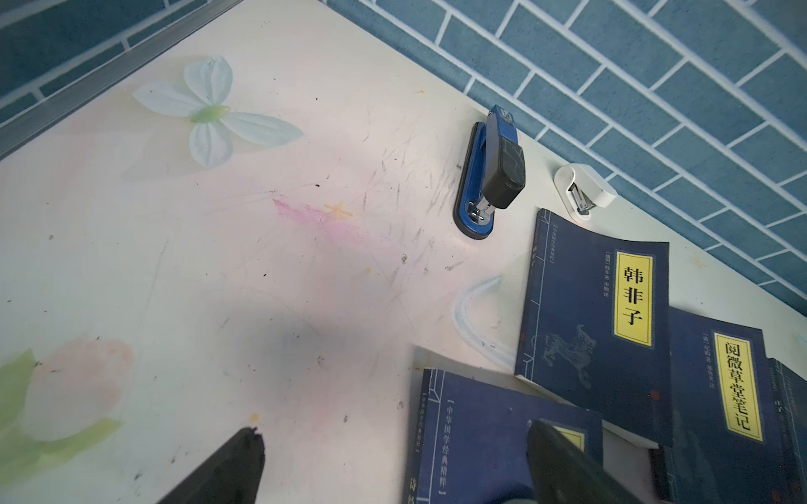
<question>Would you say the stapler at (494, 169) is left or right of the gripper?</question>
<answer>Right!</answer>
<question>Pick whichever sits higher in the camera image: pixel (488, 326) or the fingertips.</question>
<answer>Pixel (488, 326).</answer>
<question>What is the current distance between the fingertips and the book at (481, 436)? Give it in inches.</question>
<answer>Approximately 4.3 inches.</answer>
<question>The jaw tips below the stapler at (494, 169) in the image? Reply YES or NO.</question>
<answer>YES.</answer>
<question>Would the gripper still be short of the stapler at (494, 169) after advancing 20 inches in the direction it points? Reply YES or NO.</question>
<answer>NO</answer>
